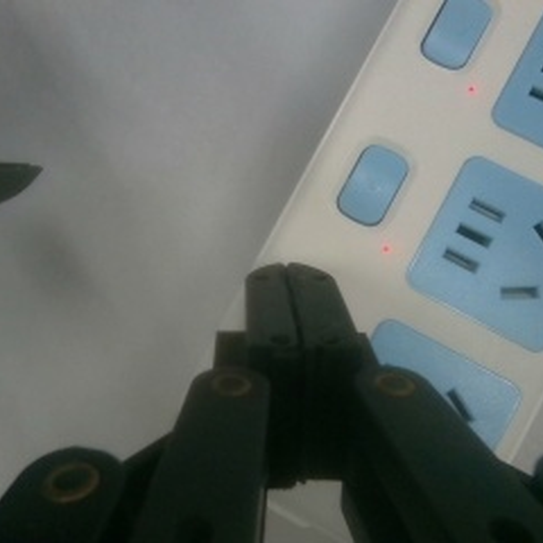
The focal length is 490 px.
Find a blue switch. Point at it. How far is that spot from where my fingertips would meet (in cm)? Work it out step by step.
Where the fingertips would meet: at (280, 300), depth ~ 11.2 cm
Blue switch: at (372, 182), depth ~ 11.4 cm
Ahead = object depth - fingertip depth = 11.4 - 11.2 = 0.2 cm
Right of the fingertips ~ 2.1 cm
Down from the fingertips ~ -2.7 cm
Distance = sqrt(ahead**2 + right**2 + down**2) = sqrt(0.2**2 + 2.1**2 + (-2.7)**2) = 3.4 cm
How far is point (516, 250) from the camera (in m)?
0.11
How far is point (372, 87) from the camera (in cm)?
11.6
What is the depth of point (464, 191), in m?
0.11
